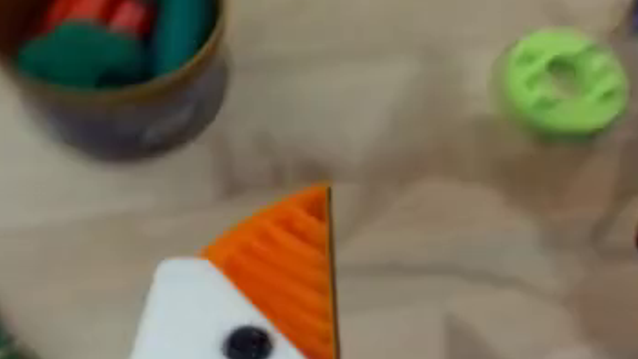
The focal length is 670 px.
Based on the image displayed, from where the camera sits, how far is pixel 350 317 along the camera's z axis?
40.9cm

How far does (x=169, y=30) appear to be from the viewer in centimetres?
38.1

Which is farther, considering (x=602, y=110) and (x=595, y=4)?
(x=595, y=4)

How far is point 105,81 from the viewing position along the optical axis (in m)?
0.371

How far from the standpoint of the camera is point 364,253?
1.400 feet

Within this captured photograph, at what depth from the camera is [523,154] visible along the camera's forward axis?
47.1 cm

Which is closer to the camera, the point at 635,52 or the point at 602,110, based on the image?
the point at 602,110

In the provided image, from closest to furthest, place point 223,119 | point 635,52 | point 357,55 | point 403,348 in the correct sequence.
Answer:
point 403,348
point 223,119
point 357,55
point 635,52

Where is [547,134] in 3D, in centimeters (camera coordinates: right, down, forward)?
(16.5, -3.2, 47.6)

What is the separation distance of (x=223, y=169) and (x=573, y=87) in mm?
270

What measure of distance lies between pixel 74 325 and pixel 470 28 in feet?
1.152

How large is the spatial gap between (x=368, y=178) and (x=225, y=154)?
0.096m

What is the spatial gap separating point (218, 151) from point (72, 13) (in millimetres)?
120

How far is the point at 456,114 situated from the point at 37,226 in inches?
11.36

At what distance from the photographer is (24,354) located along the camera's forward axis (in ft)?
1.231

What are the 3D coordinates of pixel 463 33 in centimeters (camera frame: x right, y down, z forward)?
(11.1, -11.2, 51.1)

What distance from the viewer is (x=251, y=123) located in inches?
17.87

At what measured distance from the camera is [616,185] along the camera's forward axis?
0.471 metres

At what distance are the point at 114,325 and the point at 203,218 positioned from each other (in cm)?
8.2

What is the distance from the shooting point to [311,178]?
1.452ft

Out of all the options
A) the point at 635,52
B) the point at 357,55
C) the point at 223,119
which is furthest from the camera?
the point at 635,52

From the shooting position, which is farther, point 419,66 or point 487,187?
point 419,66

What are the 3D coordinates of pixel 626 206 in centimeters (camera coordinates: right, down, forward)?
(21.7, 1.9, 46.5)
